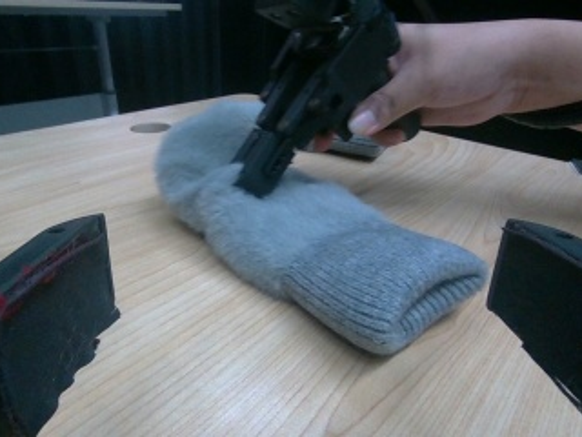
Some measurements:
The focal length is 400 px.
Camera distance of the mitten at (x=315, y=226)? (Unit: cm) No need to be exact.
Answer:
Depth: 23 cm.
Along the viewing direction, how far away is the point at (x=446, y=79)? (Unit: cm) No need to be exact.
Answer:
25 cm from the camera.
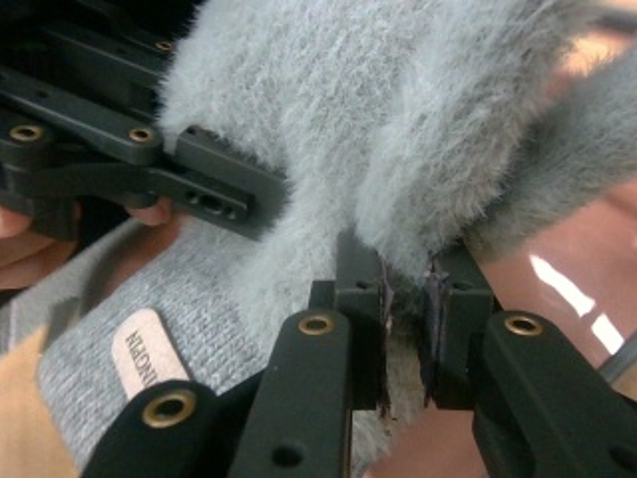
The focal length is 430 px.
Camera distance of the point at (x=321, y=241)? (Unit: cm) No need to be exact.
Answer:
Depth: 11 cm.
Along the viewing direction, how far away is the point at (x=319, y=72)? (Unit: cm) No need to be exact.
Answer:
11 cm from the camera.
